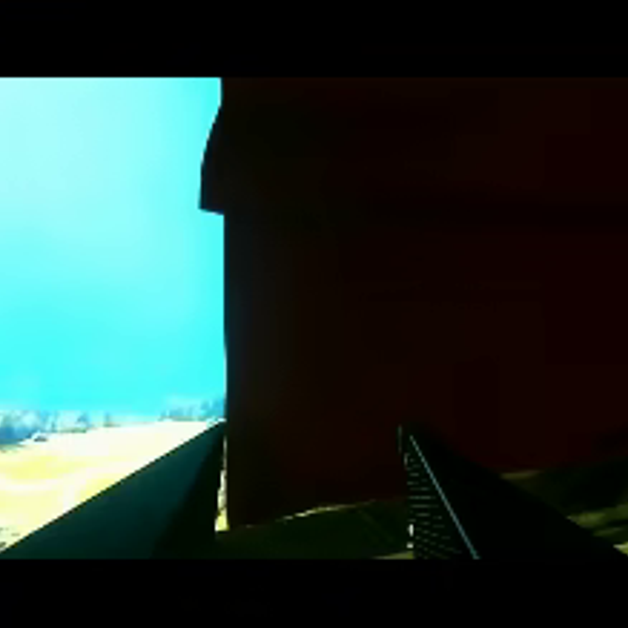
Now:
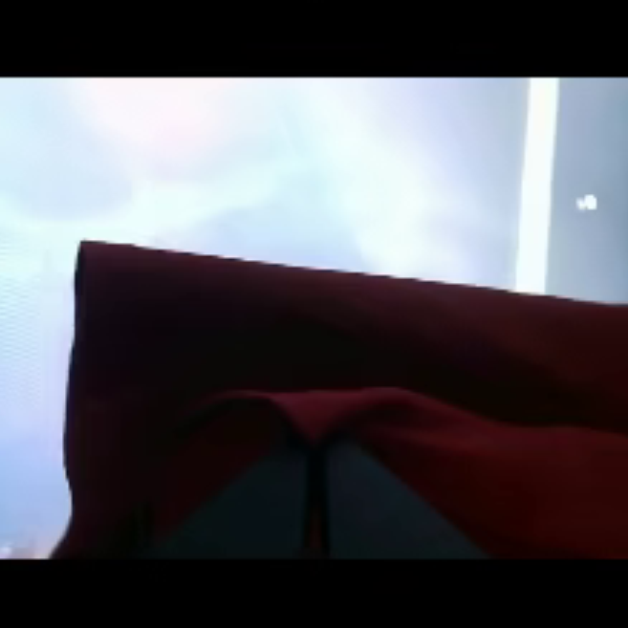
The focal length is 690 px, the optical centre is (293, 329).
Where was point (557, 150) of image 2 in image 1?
out of view
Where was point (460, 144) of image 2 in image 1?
out of view
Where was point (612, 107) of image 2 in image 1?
out of view
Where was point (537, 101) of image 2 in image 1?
out of view
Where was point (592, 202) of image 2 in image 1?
out of view
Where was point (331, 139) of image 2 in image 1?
out of view
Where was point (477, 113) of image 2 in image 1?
out of view
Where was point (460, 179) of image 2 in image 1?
out of view
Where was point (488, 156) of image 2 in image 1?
out of view
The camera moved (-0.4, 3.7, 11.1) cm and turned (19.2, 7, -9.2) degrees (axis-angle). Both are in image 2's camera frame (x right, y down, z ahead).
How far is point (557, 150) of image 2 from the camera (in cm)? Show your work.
In image 1: out of view, so can't triangulate
Depth ~ 38.2 cm
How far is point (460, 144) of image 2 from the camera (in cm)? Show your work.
In image 1: out of view, so can't triangulate
Depth ~ 35.0 cm
